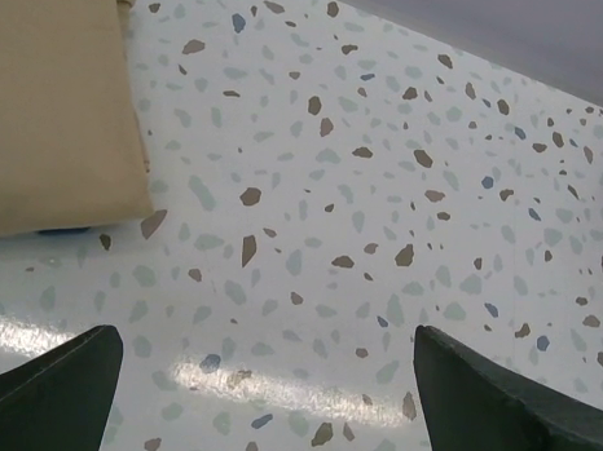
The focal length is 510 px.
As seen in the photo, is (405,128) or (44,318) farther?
(405,128)

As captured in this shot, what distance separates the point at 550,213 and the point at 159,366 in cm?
39.7

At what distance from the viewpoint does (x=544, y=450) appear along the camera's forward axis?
0.240 feet

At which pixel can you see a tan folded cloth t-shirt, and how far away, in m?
[0, 83], 0.317 m

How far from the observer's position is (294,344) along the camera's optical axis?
0.37 m

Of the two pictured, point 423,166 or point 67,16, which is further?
point 423,166

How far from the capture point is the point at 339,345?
1.256ft

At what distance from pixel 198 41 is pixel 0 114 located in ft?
0.62

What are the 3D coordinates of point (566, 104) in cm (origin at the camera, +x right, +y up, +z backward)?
(29.5, 13.5, -57.2)

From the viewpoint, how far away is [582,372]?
0.45 m

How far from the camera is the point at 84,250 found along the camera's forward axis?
34.9cm

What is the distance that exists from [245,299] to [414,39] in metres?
0.33

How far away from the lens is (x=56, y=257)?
341 mm

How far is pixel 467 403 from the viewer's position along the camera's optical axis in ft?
0.34

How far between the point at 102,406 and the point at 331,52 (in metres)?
0.42

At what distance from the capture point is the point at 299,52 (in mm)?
477

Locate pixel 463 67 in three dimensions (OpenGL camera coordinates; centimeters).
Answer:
(17.0, 16.5, -53.9)

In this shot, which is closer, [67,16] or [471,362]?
[471,362]
